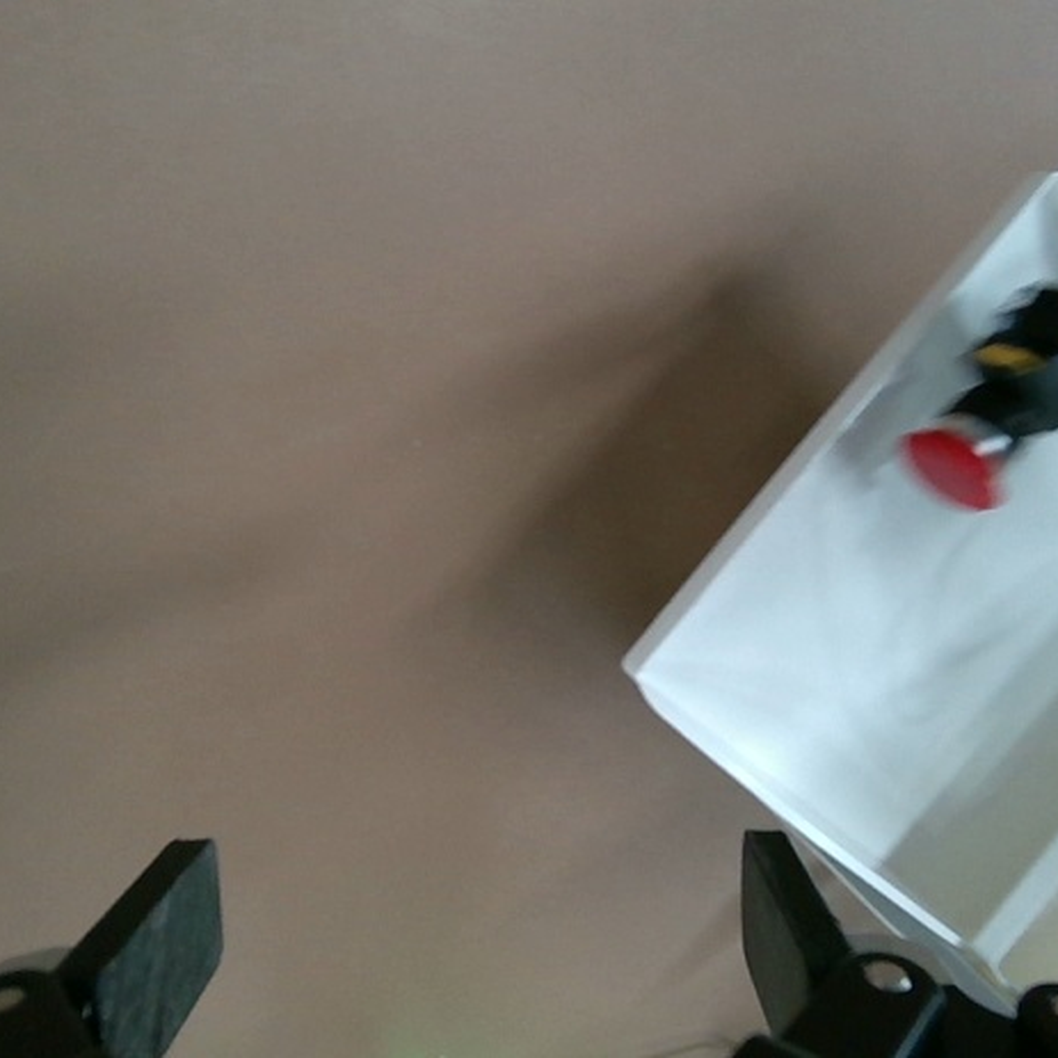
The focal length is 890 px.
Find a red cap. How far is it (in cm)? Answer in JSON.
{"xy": [951, 467], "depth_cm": 34.5}
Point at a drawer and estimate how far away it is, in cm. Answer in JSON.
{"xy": [876, 672], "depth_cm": 40.8}
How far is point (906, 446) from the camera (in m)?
0.360
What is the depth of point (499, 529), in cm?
46.5
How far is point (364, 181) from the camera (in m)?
0.373
